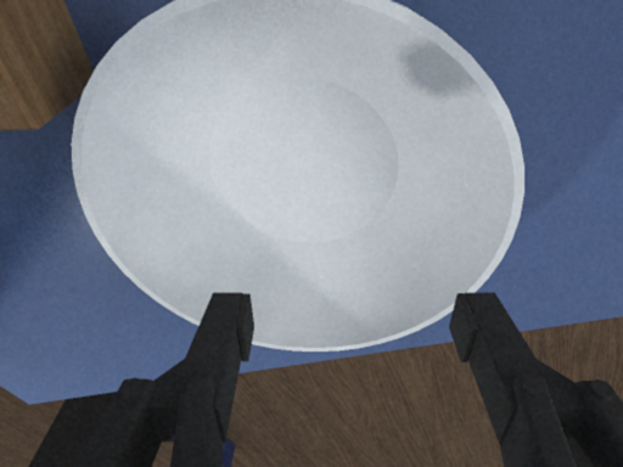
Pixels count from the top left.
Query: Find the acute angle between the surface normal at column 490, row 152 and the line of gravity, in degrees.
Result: 61 degrees.
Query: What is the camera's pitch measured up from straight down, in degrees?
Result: 41 degrees.
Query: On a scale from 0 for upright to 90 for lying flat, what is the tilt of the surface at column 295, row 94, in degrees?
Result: 90 degrees.
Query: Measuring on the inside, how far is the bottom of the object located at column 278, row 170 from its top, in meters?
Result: 0.039 m.
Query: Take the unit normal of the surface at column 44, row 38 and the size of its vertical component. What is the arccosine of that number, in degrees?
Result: 90 degrees.
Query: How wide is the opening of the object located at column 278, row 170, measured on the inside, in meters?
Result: 0.157 m.
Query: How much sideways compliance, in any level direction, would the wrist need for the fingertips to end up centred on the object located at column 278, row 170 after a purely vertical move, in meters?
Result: 0.022 m.
